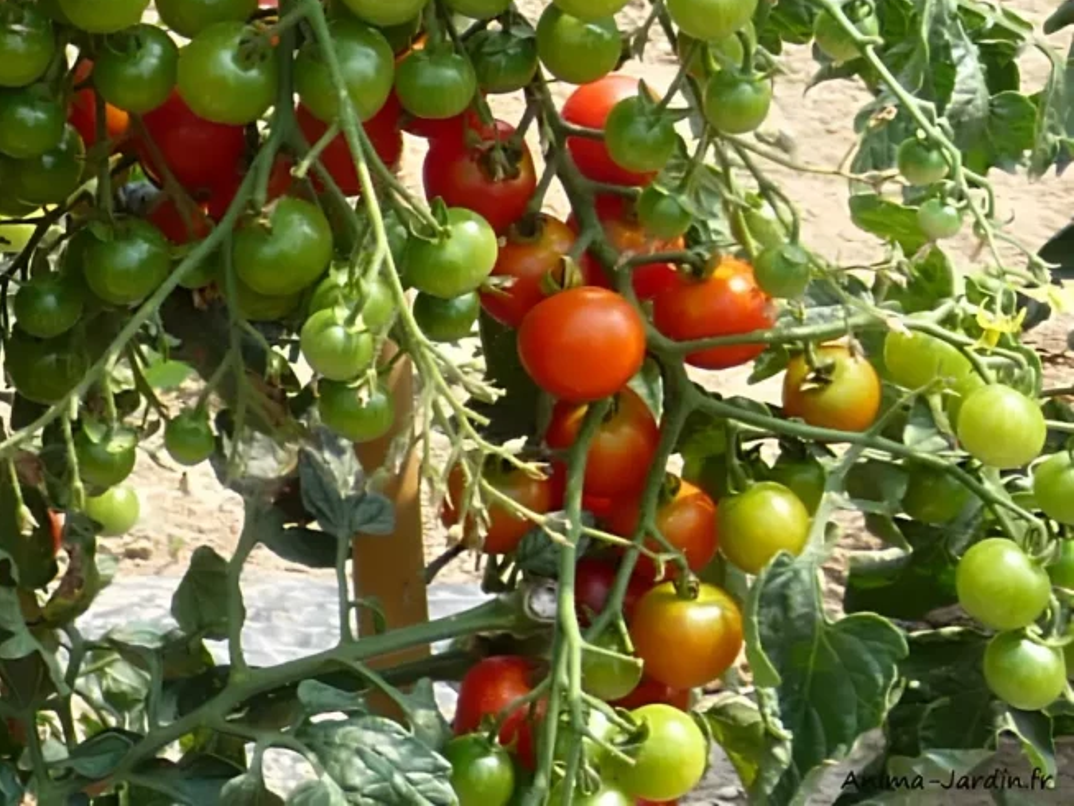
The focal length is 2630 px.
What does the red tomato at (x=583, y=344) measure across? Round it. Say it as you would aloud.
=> Three centimetres.
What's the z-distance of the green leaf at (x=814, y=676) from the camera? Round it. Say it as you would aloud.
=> Sixty-five centimetres.
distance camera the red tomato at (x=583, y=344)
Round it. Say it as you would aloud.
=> Sixty-four centimetres.
